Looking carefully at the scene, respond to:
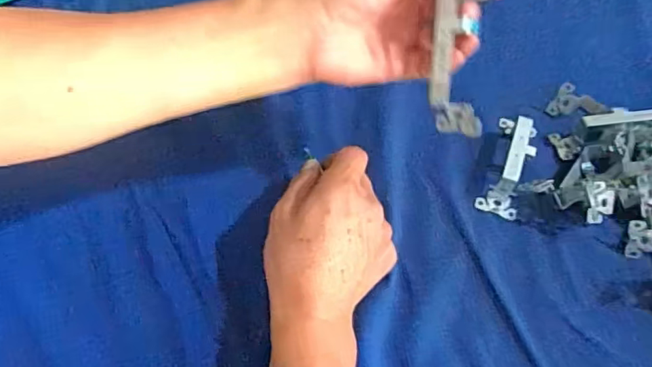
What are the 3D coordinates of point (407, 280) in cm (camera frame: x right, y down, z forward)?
(6.2, 7.5, 40.4)

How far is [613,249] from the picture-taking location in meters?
0.408

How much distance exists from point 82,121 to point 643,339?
0.399 meters

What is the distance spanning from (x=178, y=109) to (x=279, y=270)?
121 mm

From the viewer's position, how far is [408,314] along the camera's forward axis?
1.289ft

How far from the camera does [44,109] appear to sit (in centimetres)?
29.2

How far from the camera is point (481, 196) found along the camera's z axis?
0.433m

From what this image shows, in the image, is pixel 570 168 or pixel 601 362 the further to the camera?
pixel 570 168

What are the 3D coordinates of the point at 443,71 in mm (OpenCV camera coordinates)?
(74, -71, 331)

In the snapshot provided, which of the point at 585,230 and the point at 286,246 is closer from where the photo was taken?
the point at 286,246

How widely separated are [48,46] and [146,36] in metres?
0.053

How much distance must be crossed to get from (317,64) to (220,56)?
0.200 feet

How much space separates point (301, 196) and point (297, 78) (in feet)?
0.259

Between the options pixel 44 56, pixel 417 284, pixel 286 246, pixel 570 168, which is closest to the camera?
pixel 44 56

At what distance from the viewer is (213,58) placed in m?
0.318

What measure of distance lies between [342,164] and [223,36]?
0.376 feet

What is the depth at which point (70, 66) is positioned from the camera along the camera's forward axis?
0.294 metres

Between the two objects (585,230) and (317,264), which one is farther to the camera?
(585,230)

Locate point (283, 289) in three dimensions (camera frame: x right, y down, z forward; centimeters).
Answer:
(-2.7, 6.7, 33.2)

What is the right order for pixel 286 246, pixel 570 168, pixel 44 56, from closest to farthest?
pixel 44 56, pixel 286 246, pixel 570 168

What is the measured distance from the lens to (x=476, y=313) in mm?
385

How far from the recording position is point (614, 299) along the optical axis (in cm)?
38.6

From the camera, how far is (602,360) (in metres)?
0.361
